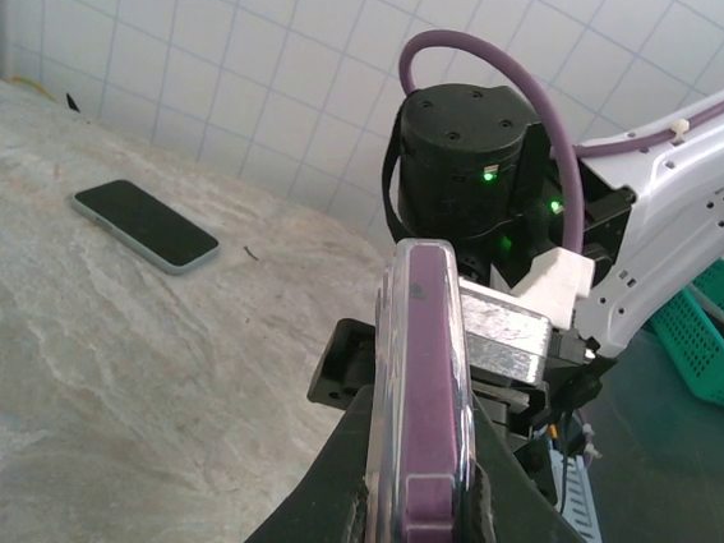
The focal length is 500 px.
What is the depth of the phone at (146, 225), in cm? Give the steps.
Real span ~ 14.9 cm
Opposite edges: (91, 189), (202, 263)
Span in pixels = sqrt((202 - 91)**2 + (263 - 189)**2) = 133 px
Distance from the camera = focal length * real span / span in pixels = 500 * 14.9 / 133 = 56.0 cm
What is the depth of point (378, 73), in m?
0.679
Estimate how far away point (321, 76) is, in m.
0.683
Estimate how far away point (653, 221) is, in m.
0.319
